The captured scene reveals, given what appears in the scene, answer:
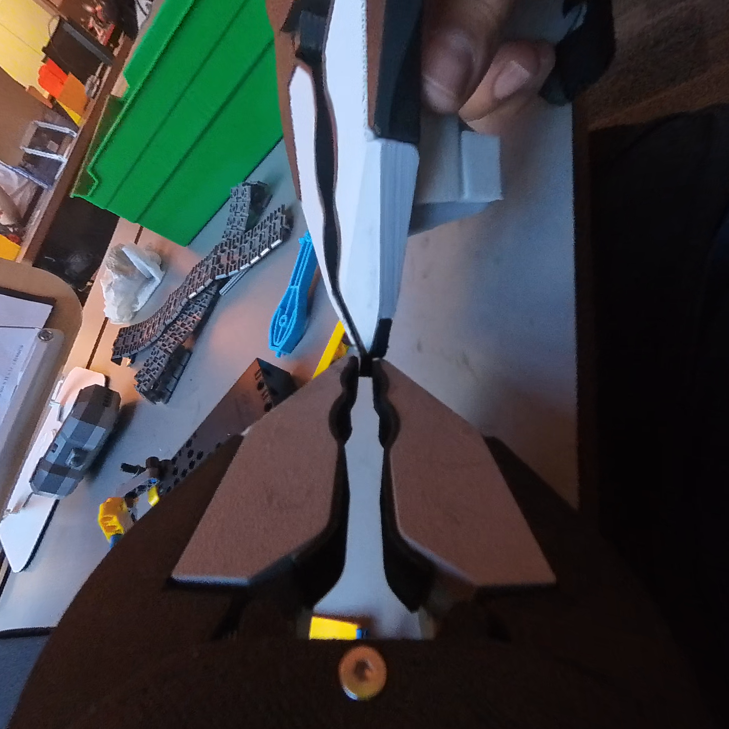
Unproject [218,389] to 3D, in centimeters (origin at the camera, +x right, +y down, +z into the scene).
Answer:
(-10.5, 2.1, 28.1)

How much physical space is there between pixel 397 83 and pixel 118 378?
1.448 ft

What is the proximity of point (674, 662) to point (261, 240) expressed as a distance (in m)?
0.314

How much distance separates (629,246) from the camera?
0.211 m

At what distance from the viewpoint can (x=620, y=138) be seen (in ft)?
0.832

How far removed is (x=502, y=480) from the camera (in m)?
0.081

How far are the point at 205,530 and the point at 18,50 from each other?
22.768ft

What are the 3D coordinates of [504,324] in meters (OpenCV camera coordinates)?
(0.055, -0.014, 0.155)

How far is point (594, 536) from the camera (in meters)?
0.069

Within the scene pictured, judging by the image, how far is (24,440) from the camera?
0.354m

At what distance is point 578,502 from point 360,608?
91 millimetres

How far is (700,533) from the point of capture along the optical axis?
0.398ft

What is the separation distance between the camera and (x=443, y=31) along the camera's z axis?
0.376 ft

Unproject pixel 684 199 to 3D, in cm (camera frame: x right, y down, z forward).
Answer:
(15.9, -8.0, 20.3)

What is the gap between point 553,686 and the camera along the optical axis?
4.5 cm

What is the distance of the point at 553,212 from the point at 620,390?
0.080m

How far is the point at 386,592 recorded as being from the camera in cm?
14.1
